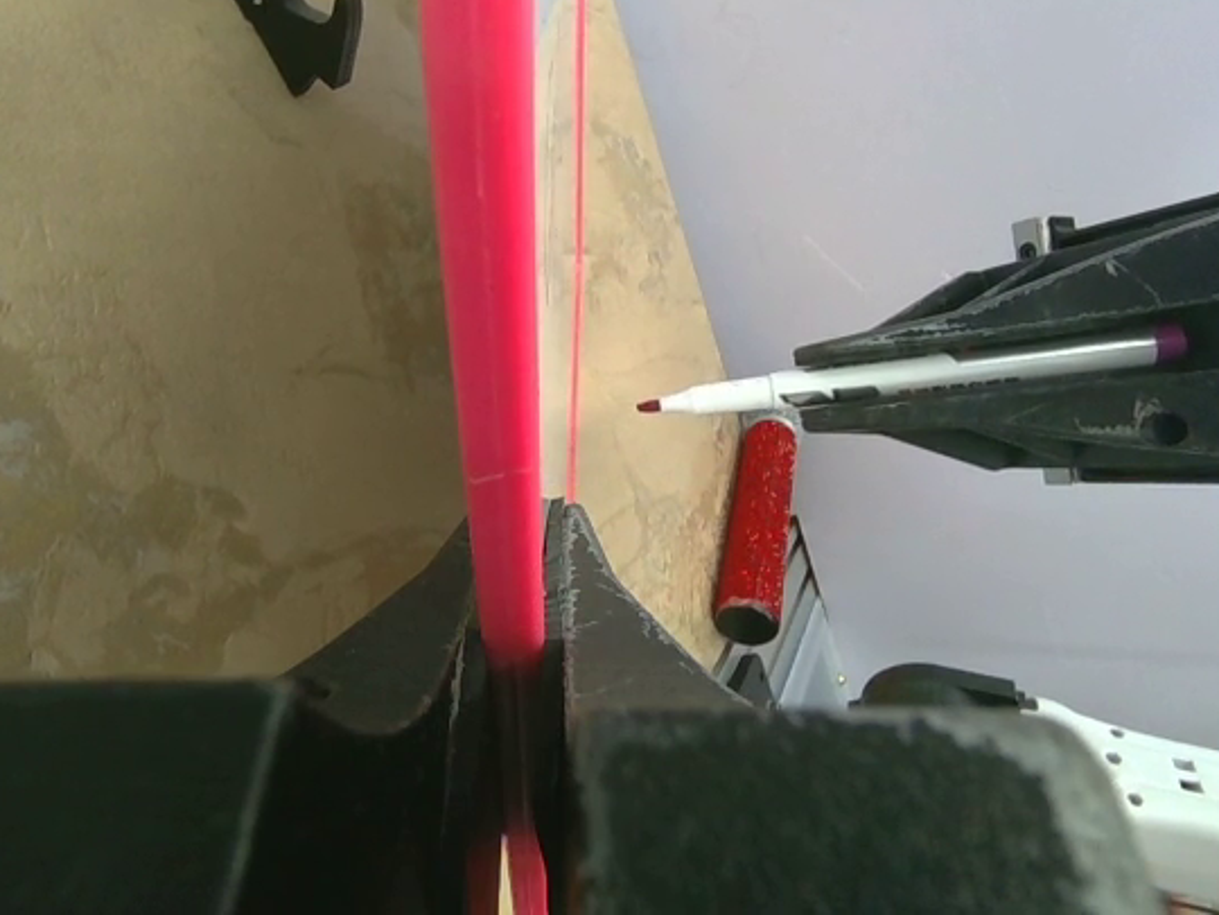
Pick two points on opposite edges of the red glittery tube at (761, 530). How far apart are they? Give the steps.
Real size ≈ 4.1 cm
Opposite edges: (728, 527), (788, 533)
Size in pixels = √((788 - 728)² + (533 - 527)²) = 60 px
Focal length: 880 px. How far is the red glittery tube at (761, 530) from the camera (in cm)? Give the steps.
Distance = focal length × real size / size in pixels = 880 × 4.1 / 60 = 60.1 cm
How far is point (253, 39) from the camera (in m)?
0.293
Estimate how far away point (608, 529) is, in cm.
44.2
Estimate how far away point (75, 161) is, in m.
0.222
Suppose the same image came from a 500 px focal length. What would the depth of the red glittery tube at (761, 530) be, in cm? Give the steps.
Distance = focal length × real size / size in pixels = 500 × 4.1 / 60 = 34.2 cm
